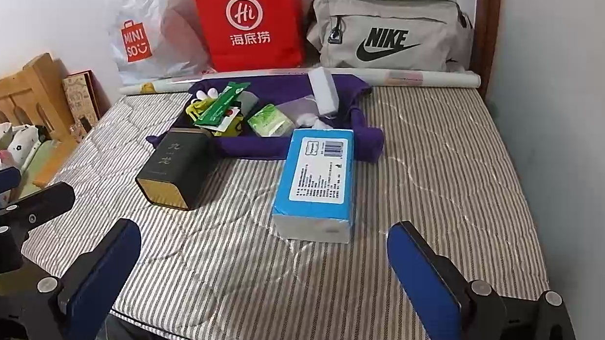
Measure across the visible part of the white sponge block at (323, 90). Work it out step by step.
Actual size ≈ 8.6 cm
Endpoints: (317, 67), (331, 115)
Apparent size = sqrt((331 - 317)^2 + (115 - 67)^2) = 50 px
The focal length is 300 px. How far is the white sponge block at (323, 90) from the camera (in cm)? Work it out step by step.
Depth = focal length * actual size / apparent size = 300 * 8.6 / 50 = 51.6 cm
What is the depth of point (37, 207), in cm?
13.3
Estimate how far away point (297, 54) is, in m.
0.688
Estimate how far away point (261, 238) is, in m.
0.376
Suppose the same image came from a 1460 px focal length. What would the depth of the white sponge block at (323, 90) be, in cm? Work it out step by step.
Depth = focal length * actual size / apparent size = 1460 * 8.6 / 50 = 251.1 cm
